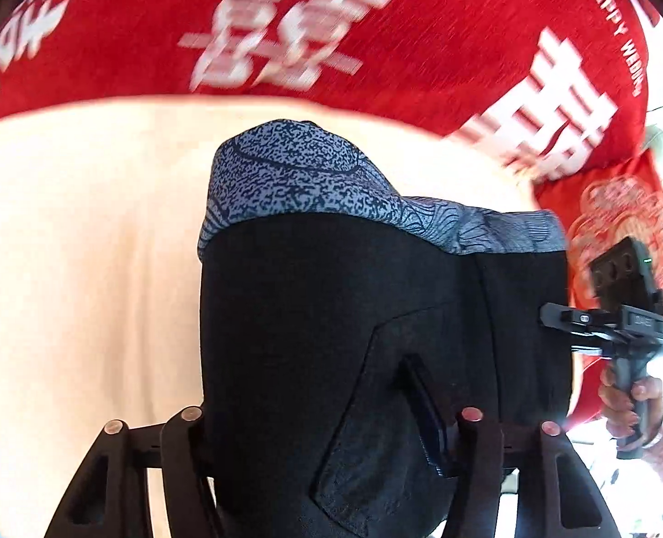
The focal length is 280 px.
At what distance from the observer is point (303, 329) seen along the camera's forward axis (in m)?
0.079

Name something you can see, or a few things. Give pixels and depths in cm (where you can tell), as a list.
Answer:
- red blanket (376, 42)
- cream blanket (79, 271)
- folded black pants (330, 339): 8.2 cm
- red patterned cushion (623, 211)

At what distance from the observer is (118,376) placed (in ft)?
0.505

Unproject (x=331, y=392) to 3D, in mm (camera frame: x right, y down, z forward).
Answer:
(0, 36, 76)

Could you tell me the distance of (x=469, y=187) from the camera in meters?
0.362

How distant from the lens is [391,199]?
0.360ft

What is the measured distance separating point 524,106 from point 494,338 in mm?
339

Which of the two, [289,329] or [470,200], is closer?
[289,329]

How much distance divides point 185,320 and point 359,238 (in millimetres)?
157

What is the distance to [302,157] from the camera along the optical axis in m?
0.095

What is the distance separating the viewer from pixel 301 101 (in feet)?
0.820

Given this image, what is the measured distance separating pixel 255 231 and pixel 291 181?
0.021m

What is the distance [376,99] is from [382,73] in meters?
0.035

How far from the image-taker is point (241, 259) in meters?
0.084

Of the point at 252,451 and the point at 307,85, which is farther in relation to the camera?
the point at 307,85

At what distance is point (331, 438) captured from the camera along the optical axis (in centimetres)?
7.1

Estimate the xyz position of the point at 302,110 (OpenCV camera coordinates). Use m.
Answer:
(-0.030, -0.164, 0.256)

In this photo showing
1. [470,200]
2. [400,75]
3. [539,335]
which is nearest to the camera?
[539,335]
